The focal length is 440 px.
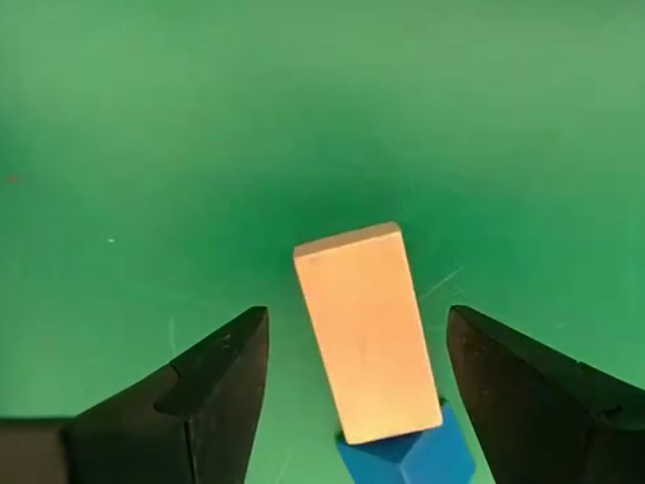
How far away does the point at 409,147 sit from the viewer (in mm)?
131

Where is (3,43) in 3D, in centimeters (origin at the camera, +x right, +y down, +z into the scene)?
(-9.1, -5.7, 12.3)

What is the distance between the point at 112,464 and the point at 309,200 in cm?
10.4

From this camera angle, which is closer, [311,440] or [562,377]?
[562,377]

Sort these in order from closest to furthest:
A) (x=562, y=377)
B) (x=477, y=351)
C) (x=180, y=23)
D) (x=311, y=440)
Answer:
(x=562, y=377), (x=477, y=351), (x=180, y=23), (x=311, y=440)

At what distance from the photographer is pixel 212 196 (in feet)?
0.446

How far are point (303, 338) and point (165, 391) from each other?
0.300ft

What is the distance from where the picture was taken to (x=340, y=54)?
0.124 m

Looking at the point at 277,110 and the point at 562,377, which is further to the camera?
the point at 277,110

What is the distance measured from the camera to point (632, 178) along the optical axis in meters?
0.133

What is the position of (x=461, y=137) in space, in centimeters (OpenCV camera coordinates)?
(4.1, -3.1, 13.0)

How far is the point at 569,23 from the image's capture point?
12.1cm

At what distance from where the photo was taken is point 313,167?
0.133 meters

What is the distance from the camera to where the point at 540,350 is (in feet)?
0.249

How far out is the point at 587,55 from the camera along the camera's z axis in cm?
12.3

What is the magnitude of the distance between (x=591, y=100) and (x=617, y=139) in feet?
0.048
